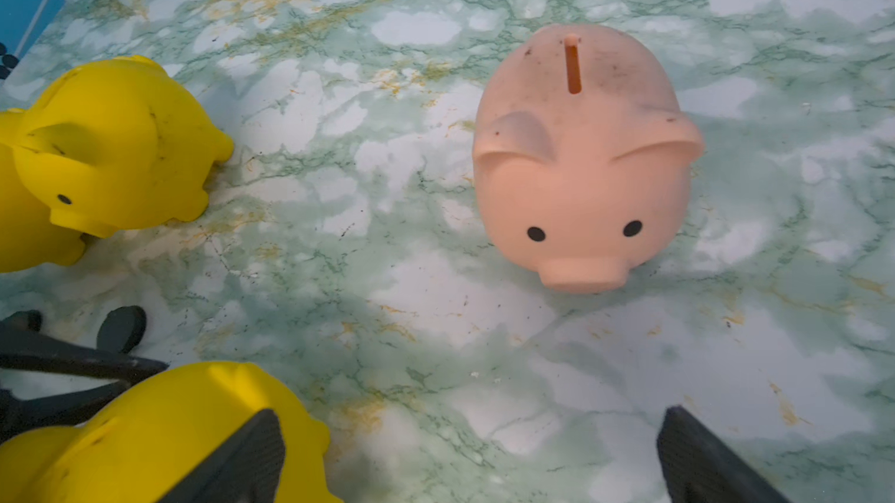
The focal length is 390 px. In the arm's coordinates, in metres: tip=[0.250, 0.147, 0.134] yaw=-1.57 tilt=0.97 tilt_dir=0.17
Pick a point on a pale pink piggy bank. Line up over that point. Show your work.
Pale pink piggy bank: pixel (589, 145)
Going straight down, the gripper lands at: (516, 431)
Offset right in the picture ≈ 0.042 m
Offset up in the picture ≈ 0.087 m
Picture right, in the arm's axes = (cos(yaw), sin(yaw)) = (cos(-1.57), sin(-1.57)) = (0.001, -1.000)
Picture up, in the arm's axes = (-sin(yaw), cos(yaw)) = (1.000, 0.001)
Move = offset right × picture right + offset up × picture up = 0.042 × (0.001, -1.000) + 0.087 × (1.000, 0.001) = (0.087, -0.042) m
Target = tip + move = (0.250, 0.147) + (0.087, -0.042) = (0.337, 0.105) m
Distance to move = √(0.087² + (-0.042)²) = 0.097 m
Lined up already (within 0.02 m)? 0.097 ≥ 0.02, so no
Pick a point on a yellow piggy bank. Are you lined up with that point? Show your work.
Yellow piggy bank: pixel (117, 143)
Going straight down, the gripper lands at: (516, 431)
Offset right in the picture ≈ -0.239 m
Offset up in the picture ≈ 0.149 m
Picture right, in the arm's axes = (cos(yaw), sin(yaw)) = (cos(-1.57), sin(-1.57)) = (0.001, -1.000)
Picture up, in the arm's axes = (-sin(yaw), cos(yaw)) = (1.000, 0.001)
Move = offset right × picture right + offset up × picture up = -0.239 × (0.001, -1.000) + 0.149 × (1.000, 0.001) = (0.149, 0.239) m
Target = tip + move = (0.250, 0.147) + (0.149, 0.239) = (0.399, 0.386) m
Distance to move = √(0.149² + 0.239²) = 0.282 m
Lined up (within 0.02 m)? 0.282 ≥ 0.02, so no
